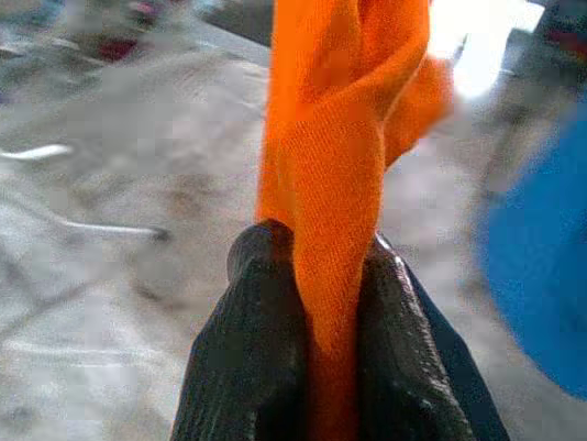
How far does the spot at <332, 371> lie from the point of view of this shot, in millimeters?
62 mm from the camera.
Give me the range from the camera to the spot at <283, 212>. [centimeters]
Estimated at 7.8 cm.
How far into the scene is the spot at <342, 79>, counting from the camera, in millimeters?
About 77 mm.
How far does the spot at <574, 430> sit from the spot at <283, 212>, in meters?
Just about 1.041 m.
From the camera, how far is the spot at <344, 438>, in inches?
The depth is 2.5 in.
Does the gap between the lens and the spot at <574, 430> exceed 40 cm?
yes
